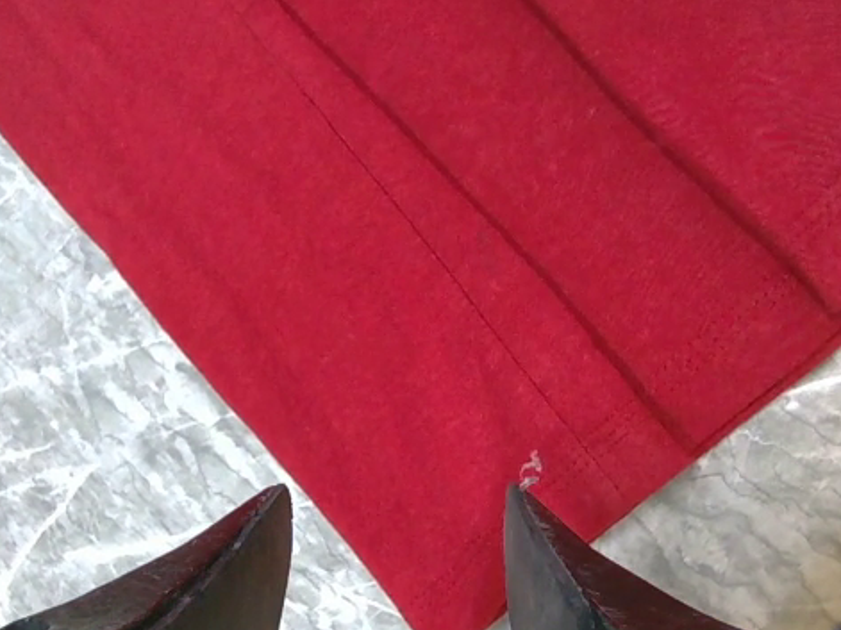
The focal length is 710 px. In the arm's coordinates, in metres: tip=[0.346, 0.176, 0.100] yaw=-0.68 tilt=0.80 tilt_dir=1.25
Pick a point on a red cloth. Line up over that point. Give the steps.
Red cloth: at (424, 247)
Going straight down, the gripper lands at: (495, 440)
Offset right in the image ≈ -0.023 m
Offset up in the image ≈ 0.062 m
Image right, in the arm's axes = (cos(yaw), sin(yaw)) = (cos(-0.68), sin(-0.68)) = (0.778, -0.629)
Image up, in the arm's axes = (-sin(yaw), cos(yaw)) = (0.629, 0.778)
Move = offset right · image right + offset up · image up = -0.023 · (0.778, -0.629) + 0.062 · (0.629, 0.778) = (0.021, 0.063) m
New position = tip + move = (0.346, 0.176) + (0.021, 0.063) = (0.367, 0.239) m
Length of the move = √(0.021² + 0.063²) = 0.066 m
Lined up to begin with (within 0.02 m)? 0.066 ≥ 0.02, so no
